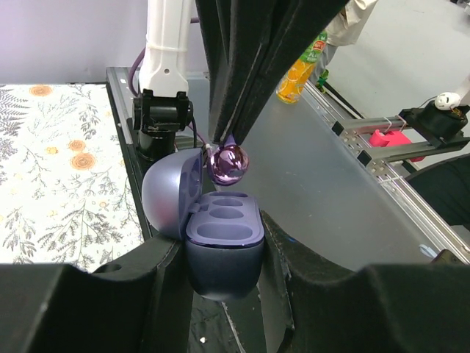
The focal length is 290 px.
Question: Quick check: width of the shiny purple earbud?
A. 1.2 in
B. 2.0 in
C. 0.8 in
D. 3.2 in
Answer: C

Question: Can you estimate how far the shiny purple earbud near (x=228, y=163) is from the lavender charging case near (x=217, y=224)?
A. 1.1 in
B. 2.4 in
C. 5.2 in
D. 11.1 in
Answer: A

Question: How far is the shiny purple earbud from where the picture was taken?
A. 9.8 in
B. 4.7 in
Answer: B

